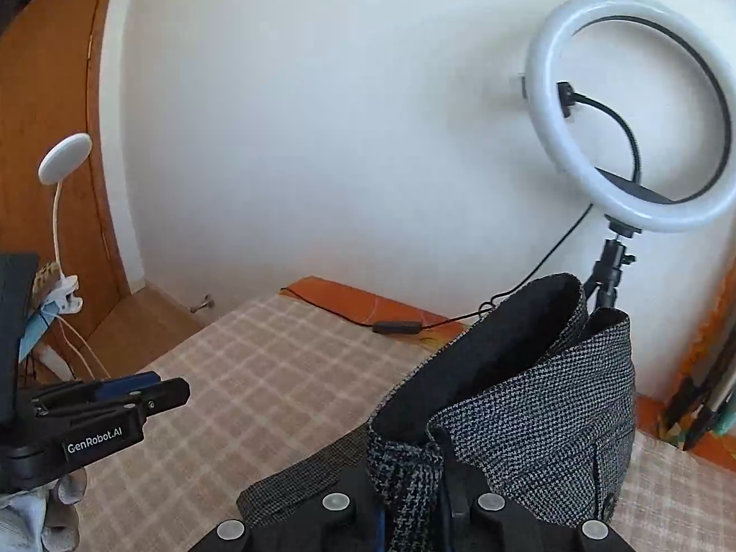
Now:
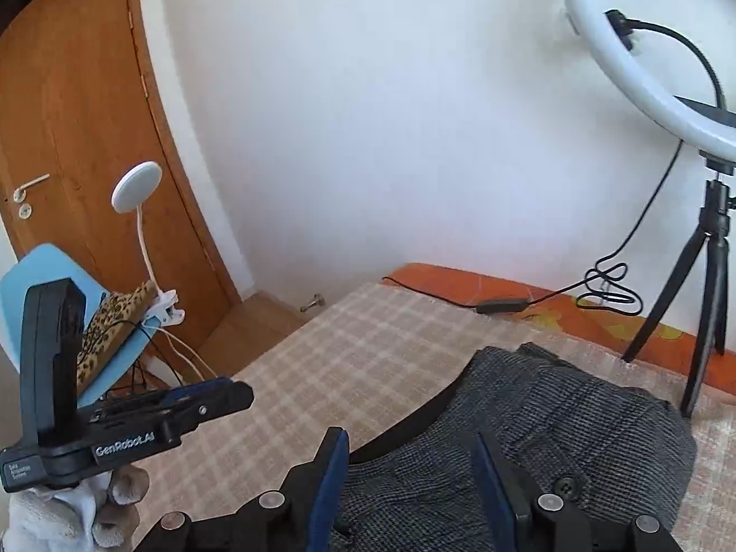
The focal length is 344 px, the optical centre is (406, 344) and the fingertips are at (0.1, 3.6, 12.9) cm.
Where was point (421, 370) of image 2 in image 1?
[322, 382]
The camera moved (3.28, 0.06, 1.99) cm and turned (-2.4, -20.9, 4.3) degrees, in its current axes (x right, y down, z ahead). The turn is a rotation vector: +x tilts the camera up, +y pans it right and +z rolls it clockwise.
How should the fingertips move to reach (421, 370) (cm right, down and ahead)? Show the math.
In image 1: (322, 382)
Lens distortion: too large to triangulate
Estimated depth ≈ 37.0 cm
Right of the camera = (x - centre x) · depth / focal length = (421 - 406) · 37.0 / 344 = 1.6 cm
Down from the camera = (y - centre y) · depth / focal length = (370 - 344) · 37.0 / 344 = 2.8 cm
Offset = (right, down, depth) - fingertips = (1.6, 2.8, 37.0) - (0.1, 3.6, 12.9) = (1.5, -0.8, 24.1) cm
Is that point where the fingertips would close? no
